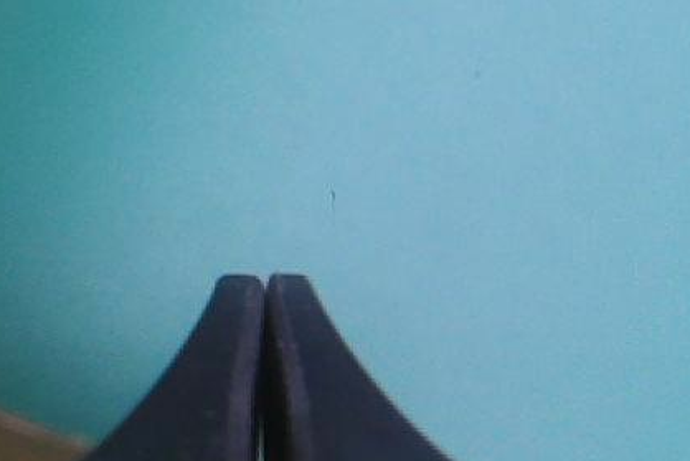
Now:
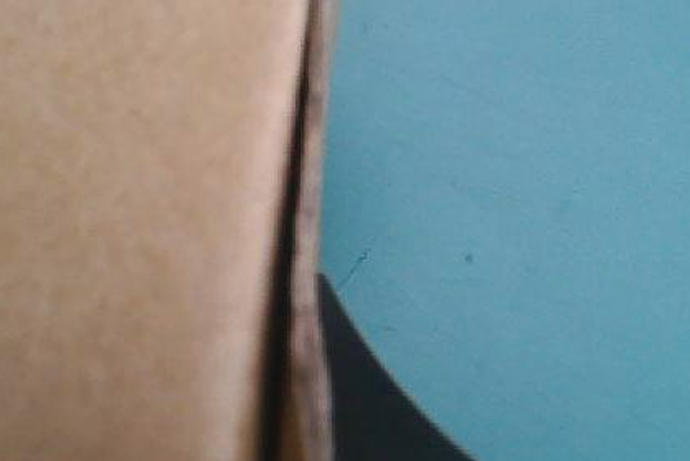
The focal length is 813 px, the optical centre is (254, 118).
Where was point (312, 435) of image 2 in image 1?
on the gripper
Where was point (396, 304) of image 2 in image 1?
out of view
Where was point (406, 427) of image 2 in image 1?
on the gripper
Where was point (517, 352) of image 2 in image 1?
out of view
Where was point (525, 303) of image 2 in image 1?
out of view
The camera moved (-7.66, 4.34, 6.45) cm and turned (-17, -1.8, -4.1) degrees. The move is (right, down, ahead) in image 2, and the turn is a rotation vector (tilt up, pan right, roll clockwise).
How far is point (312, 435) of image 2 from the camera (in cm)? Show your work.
In image 1: it moves with the camera, so can't triangulate
Depth ≈ 7.9 cm
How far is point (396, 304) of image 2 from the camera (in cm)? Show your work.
In image 1: out of view, so can't triangulate
Depth ≈ 28.5 cm
